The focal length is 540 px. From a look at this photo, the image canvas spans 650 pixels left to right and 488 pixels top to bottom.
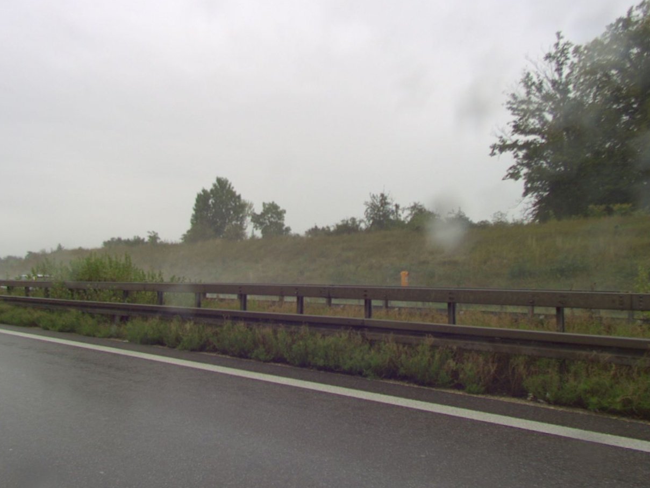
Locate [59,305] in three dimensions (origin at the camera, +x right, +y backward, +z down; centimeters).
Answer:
(-684, -1329, 155)

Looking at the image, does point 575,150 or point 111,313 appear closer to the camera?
point 111,313

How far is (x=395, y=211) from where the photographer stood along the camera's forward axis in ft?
254

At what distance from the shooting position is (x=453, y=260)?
1383 inches

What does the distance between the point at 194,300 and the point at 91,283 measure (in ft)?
9.14

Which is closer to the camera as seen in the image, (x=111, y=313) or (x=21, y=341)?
(x=21, y=341)

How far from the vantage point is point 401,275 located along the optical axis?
3057 cm

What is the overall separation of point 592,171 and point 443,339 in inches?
1645

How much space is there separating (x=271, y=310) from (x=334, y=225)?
131 feet

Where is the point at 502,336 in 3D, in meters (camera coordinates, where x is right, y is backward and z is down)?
(2.10, -6.54, 1.07)

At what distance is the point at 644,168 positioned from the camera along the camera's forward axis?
4626 centimetres

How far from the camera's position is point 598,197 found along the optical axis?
4567 cm

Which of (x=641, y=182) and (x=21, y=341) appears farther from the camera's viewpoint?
(x=641, y=182)

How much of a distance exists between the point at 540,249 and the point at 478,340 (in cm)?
2865

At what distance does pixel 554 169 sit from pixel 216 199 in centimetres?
4600

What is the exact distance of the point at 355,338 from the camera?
25.5 ft

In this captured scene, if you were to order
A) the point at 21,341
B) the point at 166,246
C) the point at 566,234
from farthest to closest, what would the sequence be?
the point at 166,246 > the point at 566,234 > the point at 21,341

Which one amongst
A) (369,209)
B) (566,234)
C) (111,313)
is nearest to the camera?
(111,313)

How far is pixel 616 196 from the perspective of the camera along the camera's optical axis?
4579 centimetres

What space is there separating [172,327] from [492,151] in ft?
147

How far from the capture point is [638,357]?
5.77m

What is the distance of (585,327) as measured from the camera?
7245mm

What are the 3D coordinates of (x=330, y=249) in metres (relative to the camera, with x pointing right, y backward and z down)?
(0.38, -44.81, 0.51)
